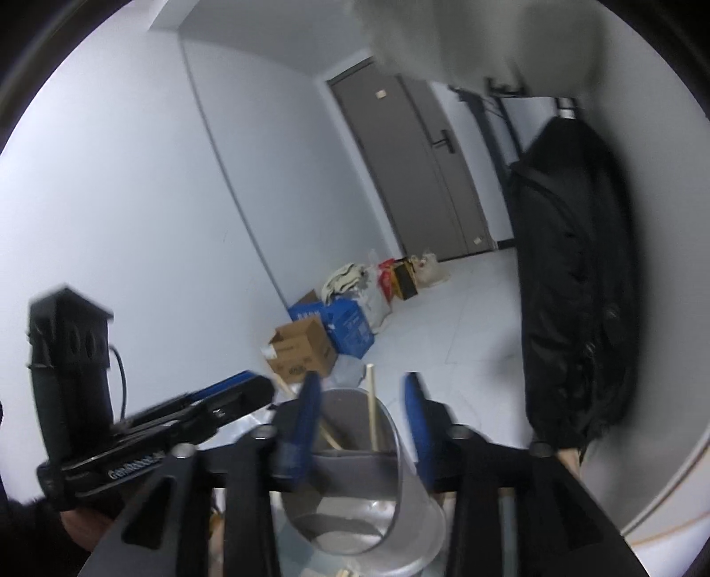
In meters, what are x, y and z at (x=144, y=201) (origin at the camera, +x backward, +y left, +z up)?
(-0.767, 0.869, 0.420)

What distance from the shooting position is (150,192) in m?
0.786

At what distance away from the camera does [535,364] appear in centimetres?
28.8

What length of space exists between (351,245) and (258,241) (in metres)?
0.857

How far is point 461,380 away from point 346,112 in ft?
7.343

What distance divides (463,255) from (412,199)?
0.684m

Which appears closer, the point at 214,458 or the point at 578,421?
the point at 214,458

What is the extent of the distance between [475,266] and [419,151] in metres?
1.047

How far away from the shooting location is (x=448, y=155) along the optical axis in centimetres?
188.0

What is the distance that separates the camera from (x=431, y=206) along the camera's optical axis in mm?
2221

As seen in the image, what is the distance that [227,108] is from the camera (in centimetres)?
107.0

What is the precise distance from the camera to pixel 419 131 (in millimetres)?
1833

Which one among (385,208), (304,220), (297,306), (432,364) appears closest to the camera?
(432,364)

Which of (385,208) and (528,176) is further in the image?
(385,208)

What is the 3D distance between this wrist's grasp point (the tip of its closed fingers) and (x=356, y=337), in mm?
1280

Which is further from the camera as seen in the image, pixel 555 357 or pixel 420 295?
pixel 420 295

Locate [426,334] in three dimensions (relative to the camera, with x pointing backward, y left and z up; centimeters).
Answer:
(-140.9, -33.5, -14.3)

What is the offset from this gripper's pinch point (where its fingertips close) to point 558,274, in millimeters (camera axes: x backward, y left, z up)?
(-70, -175, 66)

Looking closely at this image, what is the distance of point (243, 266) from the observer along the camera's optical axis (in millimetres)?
1201

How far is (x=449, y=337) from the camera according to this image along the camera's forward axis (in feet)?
4.267

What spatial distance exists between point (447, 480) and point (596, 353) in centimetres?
25.5

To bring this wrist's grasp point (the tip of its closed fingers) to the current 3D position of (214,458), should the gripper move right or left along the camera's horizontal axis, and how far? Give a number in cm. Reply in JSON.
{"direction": "left", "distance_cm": 4.8}

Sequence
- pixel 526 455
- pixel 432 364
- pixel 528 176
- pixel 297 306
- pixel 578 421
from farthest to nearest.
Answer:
1. pixel 297 306
2. pixel 432 364
3. pixel 578 421
4. pixel 528 176
5. pixel 526 455

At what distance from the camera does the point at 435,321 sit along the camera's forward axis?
149.1 cm

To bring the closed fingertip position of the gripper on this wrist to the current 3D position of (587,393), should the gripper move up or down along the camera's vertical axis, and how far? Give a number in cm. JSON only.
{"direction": "down", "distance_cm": 6.5}

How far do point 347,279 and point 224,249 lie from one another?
643 millimetres

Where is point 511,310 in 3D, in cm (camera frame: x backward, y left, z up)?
(-126.3, -76.7, -1.6)
